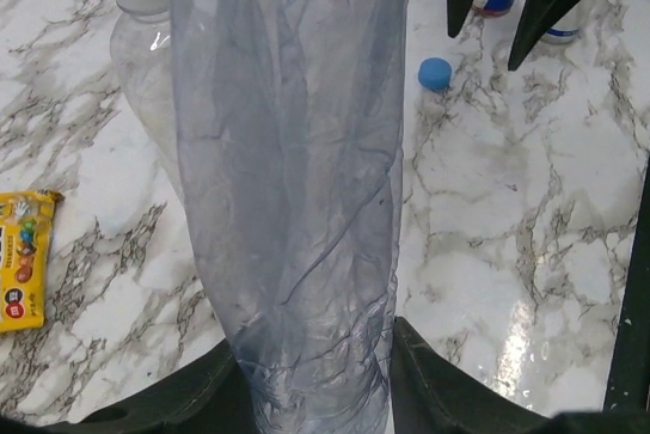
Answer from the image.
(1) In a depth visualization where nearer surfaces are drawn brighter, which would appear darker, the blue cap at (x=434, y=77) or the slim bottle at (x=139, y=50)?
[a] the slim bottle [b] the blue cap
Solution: b
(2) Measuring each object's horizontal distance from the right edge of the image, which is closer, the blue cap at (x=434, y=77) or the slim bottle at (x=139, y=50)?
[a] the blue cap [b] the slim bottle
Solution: a
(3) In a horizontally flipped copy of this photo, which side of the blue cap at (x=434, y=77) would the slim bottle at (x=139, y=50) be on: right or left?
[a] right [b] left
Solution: a
